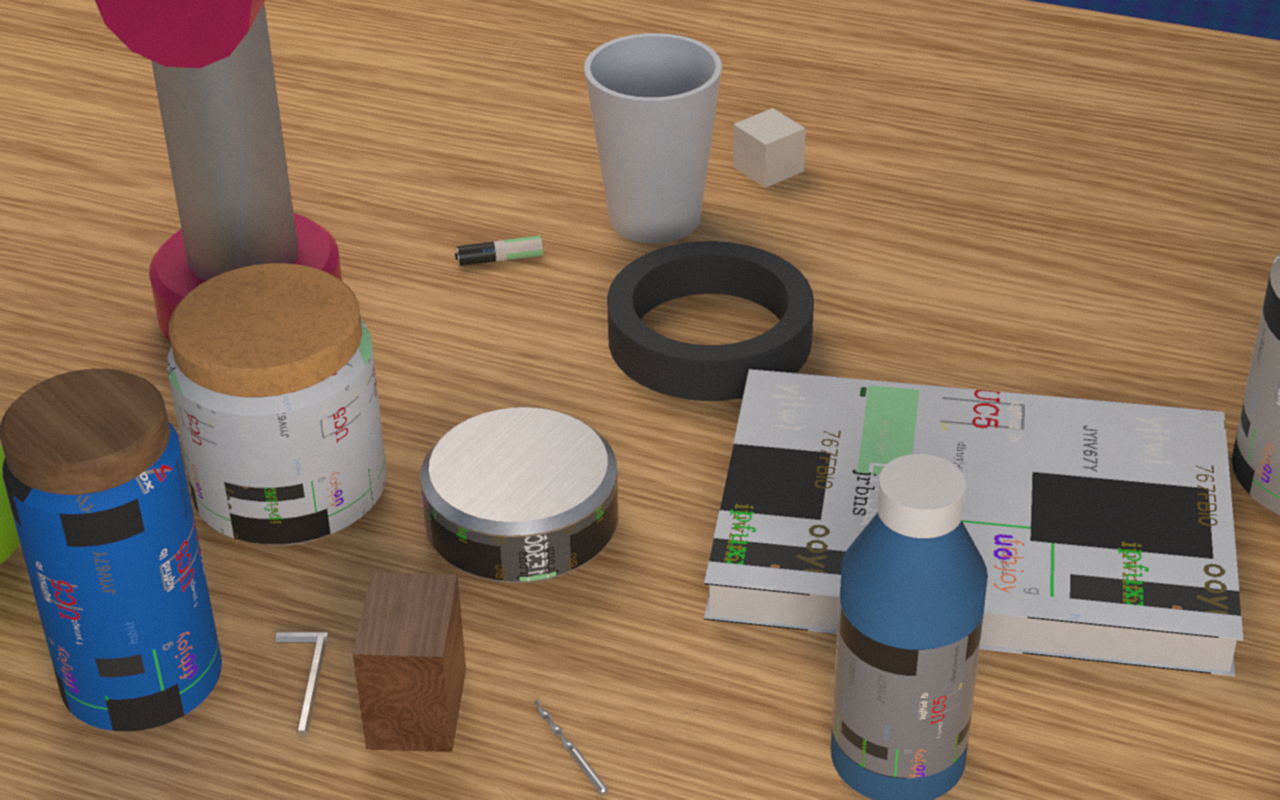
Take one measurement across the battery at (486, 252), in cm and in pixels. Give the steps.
Actual size ≈ 4.5 cm
Opposite edges: (455, 256), (542, 245)
Size in pixels = √((542 - 455)² + (256 - 245)²) = 88 px
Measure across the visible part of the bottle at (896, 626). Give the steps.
Actual size ≈ 5.1 cm
Opposite edges: (838, 622), (981, 632)
Size in pixels = √((981 - 838)² + (632 - 622)²) = 143 px
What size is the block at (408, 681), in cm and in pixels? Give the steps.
Actual size ≈ 6.9 cm
Opposite edges: (407, 750), (411, 573)
Size in pixels = √((411 - 407)² + (750 - 573)²) = 177 px
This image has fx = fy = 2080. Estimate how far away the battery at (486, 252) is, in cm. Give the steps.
Distance = focal length · actual size / size in pixels = 2080 · 4.5 / 88 = 106.4 cm
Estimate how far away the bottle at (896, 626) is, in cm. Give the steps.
Distance = focal length · actual size / size in pixels = 2080 · 5.1 / 143 = 74.2 cm
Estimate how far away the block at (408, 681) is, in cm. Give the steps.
Distance = focal length · actual size / size in pixels = 2080 · 6.9 / 177 = 81.1 cm
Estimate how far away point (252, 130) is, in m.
0.960
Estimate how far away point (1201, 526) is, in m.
0.879
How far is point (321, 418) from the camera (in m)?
0.868
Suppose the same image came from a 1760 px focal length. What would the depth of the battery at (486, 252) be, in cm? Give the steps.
Distance = focal length · actual size / size in pixels = 1760 · 4.5 / 88 = 90.0 cm
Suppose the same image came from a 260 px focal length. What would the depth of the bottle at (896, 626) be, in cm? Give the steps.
Distance = focal length · actual size / size in pixels = 260 · 5.1 / 143 = 9.3 cm
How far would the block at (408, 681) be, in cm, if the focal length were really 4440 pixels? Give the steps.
Distance = focal length · actual size / size in pixels = 4440 · 6.9 / 177 = 173.1 cm
